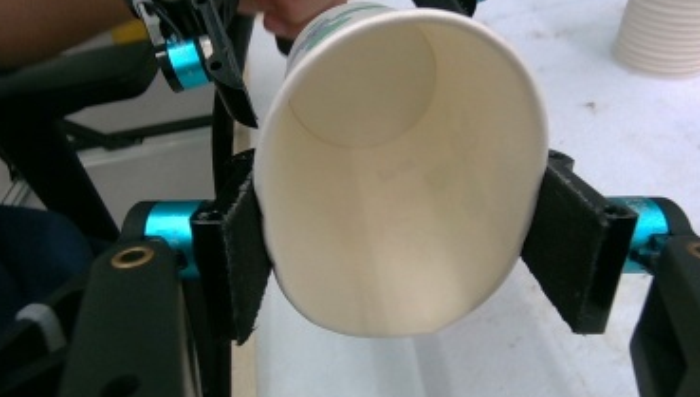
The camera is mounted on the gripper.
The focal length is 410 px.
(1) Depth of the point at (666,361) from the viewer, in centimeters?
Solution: 6.8
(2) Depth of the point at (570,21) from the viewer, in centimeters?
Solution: 39.3
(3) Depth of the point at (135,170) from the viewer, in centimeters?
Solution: 136.2
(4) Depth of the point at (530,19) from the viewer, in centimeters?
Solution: 40.6
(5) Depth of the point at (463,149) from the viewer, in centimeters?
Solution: 11.8
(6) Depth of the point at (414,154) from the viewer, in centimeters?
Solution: 14.1
